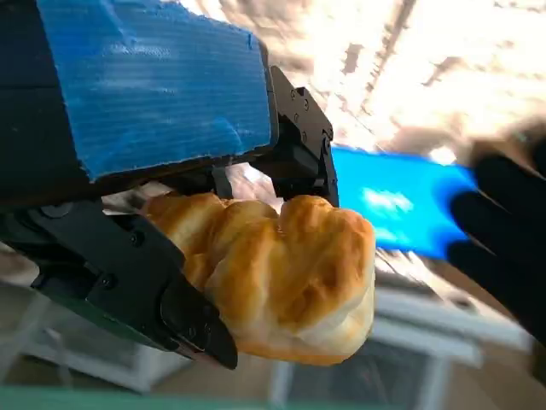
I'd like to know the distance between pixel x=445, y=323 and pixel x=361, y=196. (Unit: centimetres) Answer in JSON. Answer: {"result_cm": 48.3}
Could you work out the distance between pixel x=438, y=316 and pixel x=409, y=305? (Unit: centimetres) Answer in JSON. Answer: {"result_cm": 8.4}
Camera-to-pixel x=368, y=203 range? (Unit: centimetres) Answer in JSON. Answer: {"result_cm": 119.7}
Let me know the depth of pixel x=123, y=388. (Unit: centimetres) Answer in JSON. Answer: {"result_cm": 128.4}
